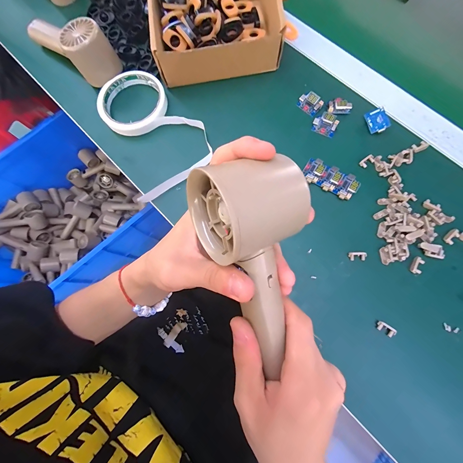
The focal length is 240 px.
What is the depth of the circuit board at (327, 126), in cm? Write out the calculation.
Edges: (314, 118), (336, 128)
Actual size ~ 3.1 cm
Size in the image = sqrt((336 - 314)**2 + (128 - 118)**2) = 24 px
Depth = focal length * actual size / size in the image = 240 * 3.1 / 24 = 31.0 cm
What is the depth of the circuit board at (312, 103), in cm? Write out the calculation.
Edges: (301, 95), (319, 110)
Actual size ~ 3.1 cm
Size in the image = sqrt((319 - 301)**2 + (110 - 95)**2) = 23 px
Depth = focal length * actual size / size in the image = 240 * 3.1 / 23 = 32.3 cm
